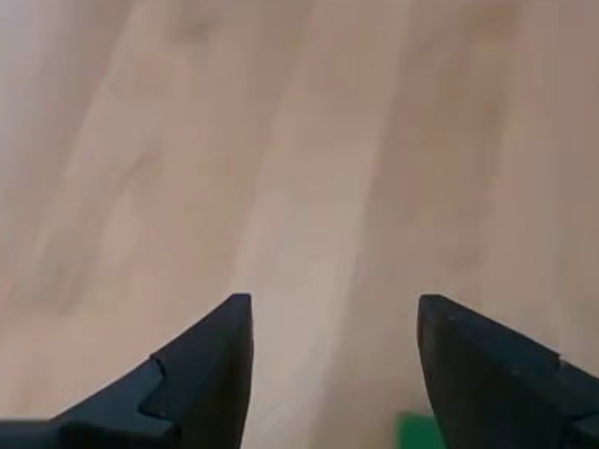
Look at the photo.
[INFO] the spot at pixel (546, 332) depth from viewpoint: 7 inches
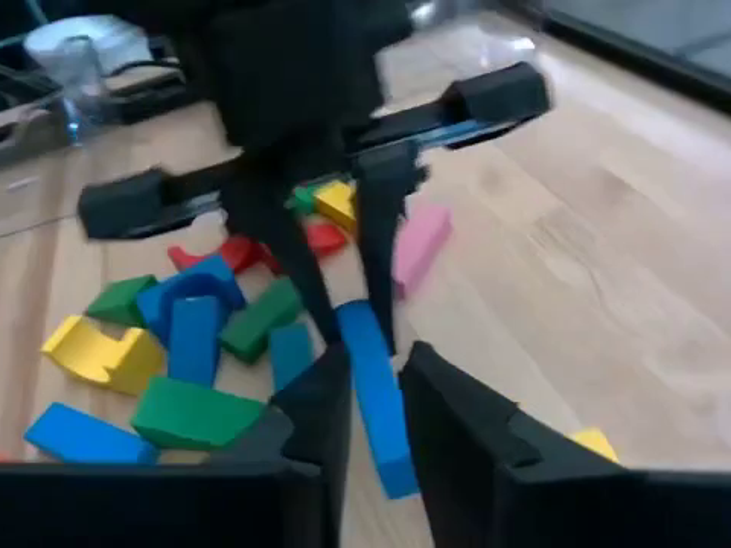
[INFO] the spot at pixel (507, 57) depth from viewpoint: 21 inches
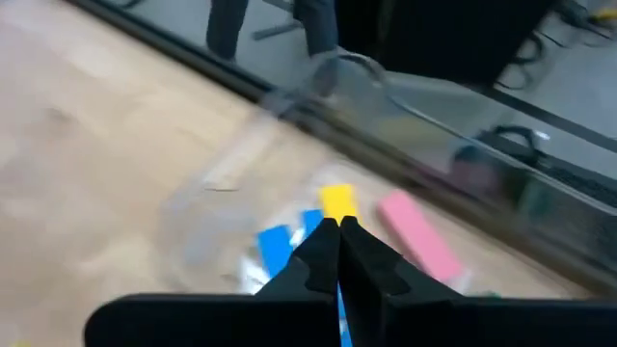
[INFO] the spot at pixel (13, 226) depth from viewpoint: 10 inches
